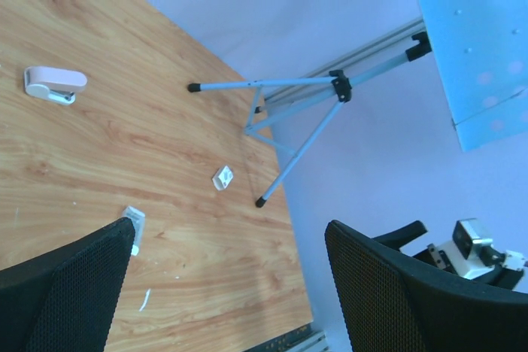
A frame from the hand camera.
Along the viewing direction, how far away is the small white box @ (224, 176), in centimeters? Approx. 68.4 cm
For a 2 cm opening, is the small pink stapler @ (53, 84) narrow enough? No
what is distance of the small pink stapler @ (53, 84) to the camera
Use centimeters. Approx. 39.3 cm
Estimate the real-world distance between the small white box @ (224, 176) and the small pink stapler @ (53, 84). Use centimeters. Approx. 37.1 cm
